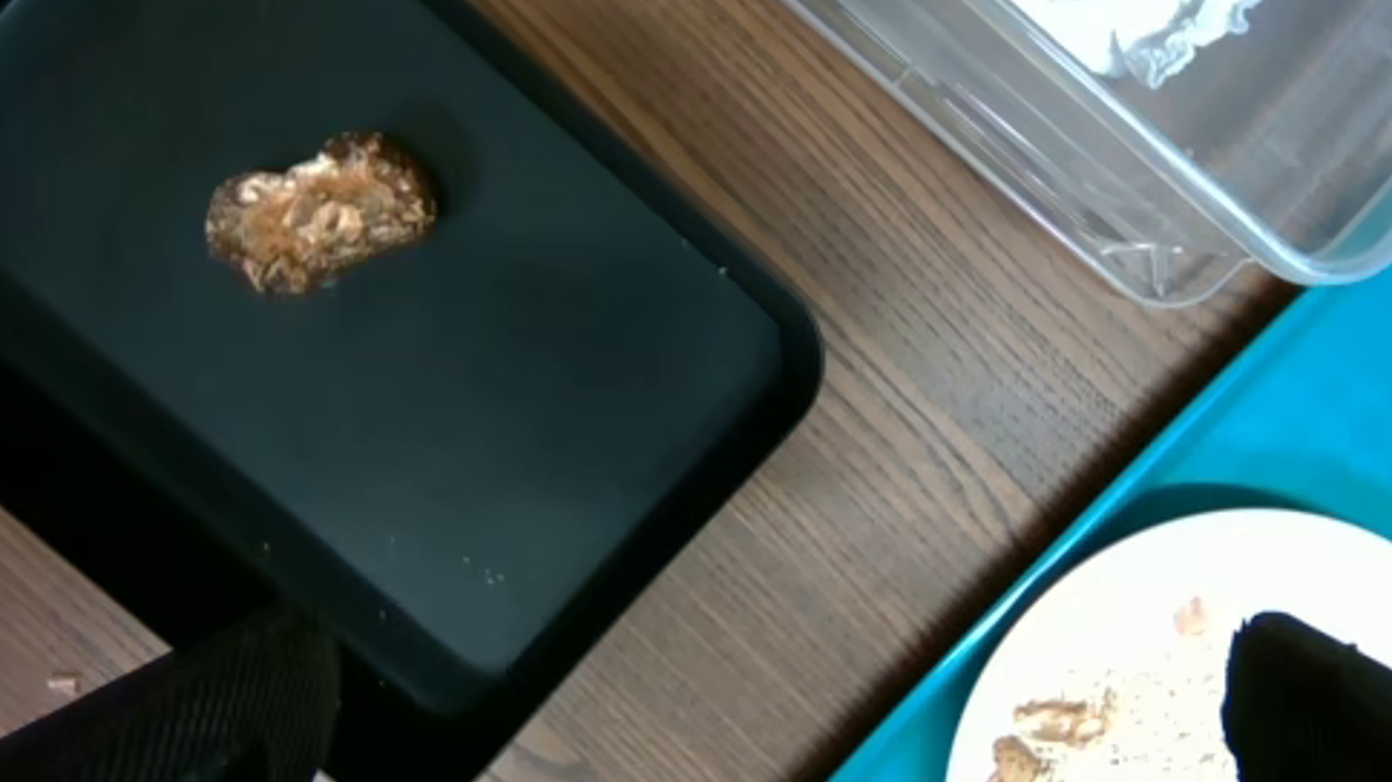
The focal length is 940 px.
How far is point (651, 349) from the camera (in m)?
0.30
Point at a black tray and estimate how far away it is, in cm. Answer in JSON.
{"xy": [427, 449], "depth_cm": 29.6}
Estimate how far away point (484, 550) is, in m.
0.30
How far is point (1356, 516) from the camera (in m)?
0.31
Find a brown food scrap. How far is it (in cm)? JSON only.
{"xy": [306, 219], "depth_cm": 27.2}
